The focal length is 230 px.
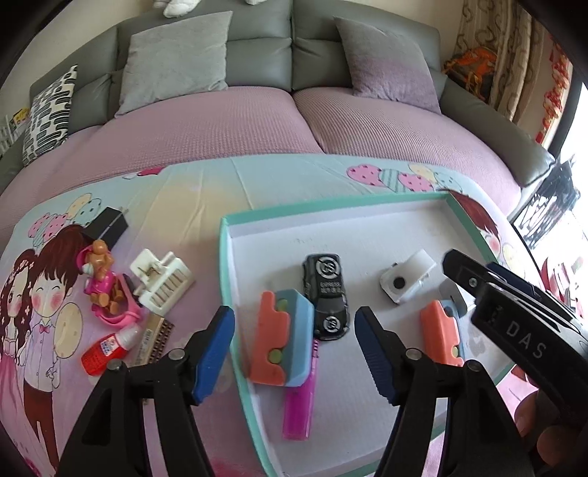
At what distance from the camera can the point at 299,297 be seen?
155mm

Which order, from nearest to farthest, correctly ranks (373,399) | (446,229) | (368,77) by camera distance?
1. (373,399)
2. (446,229)
3. (368,77)

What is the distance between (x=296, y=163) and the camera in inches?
12.10

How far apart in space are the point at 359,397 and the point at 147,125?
64.7cm

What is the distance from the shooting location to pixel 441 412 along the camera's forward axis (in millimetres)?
128

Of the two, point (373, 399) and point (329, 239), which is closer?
point (373, 399)

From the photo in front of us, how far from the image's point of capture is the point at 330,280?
0.167 meters

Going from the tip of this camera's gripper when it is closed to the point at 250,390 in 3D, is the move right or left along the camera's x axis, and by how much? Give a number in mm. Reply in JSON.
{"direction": "left", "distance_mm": 29}

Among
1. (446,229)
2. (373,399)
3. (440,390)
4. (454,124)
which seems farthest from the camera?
(454,124)

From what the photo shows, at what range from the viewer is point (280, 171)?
291 millimetres

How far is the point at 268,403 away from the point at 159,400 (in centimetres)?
11.1

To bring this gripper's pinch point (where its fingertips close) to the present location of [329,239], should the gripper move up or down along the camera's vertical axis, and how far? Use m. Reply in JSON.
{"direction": "up", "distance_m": 0.048}

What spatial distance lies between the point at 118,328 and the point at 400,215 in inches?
12.80

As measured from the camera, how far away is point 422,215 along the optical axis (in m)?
0.255

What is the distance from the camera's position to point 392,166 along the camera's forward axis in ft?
1.069

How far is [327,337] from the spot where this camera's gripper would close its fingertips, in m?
0.047

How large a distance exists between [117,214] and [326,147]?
386 millimetres

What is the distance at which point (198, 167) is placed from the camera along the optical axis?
29.6 cm

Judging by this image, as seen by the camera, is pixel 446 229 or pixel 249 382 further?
pixel 446 229

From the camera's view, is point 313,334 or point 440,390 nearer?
point 440,390

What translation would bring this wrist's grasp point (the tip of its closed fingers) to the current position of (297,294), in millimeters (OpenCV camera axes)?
(3, -5, 26)

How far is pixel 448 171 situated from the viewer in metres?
0.347

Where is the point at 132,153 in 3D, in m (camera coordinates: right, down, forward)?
(-0.327, -0.204, 0.342)

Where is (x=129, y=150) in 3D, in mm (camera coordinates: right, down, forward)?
(-345, -216, 348)

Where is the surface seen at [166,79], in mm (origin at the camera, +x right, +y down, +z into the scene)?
(-399, -547, 470)

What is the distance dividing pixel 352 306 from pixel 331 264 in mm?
44

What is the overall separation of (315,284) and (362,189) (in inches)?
6.57
